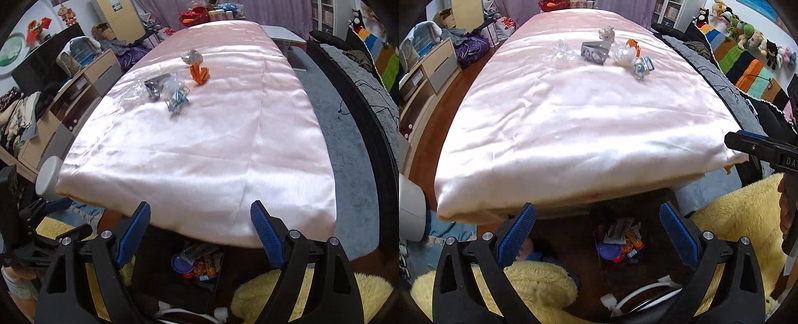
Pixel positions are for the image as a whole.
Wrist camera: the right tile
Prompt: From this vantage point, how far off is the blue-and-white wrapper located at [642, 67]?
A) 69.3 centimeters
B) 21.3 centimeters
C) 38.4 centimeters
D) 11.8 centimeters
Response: B

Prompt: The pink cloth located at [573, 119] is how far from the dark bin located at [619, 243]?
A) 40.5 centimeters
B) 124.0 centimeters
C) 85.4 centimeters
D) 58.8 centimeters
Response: A

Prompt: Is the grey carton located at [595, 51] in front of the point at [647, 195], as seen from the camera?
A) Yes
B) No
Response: A

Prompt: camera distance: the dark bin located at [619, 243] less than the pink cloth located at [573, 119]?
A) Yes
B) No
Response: B

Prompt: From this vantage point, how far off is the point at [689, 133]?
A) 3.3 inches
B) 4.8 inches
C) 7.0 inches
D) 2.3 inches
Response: C

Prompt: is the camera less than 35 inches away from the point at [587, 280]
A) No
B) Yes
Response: B

